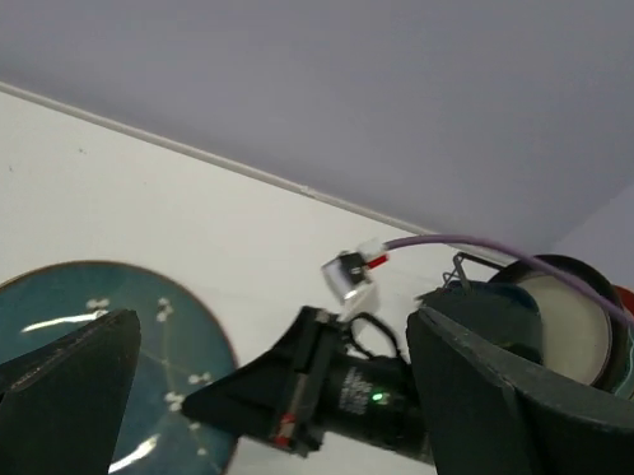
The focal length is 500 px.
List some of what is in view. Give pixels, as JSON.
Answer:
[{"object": "plate", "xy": [36, 319]}]

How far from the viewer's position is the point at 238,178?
2.471 feet

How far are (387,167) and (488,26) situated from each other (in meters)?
0.259

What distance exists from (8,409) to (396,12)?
2.279 ft

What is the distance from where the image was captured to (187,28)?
0.646 metres

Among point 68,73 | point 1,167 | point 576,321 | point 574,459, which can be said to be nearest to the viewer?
point 574,459

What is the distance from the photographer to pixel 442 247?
942 millimetres

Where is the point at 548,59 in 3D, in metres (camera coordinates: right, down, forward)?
(0.338, -0.261, 0.755)

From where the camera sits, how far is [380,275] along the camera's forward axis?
77.1 cm

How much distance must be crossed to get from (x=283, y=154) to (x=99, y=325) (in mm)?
708

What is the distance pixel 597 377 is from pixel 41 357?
60.9cm

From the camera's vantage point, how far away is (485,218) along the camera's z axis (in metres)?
0.985

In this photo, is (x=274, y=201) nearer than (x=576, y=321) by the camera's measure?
No

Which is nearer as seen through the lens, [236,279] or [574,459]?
[574,459]

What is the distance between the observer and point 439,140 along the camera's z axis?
32.95 inches

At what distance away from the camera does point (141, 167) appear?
0.658 meters

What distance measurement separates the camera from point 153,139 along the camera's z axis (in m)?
0.730

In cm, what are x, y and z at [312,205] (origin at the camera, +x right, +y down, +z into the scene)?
(-0.8, -5.1, 80.9)
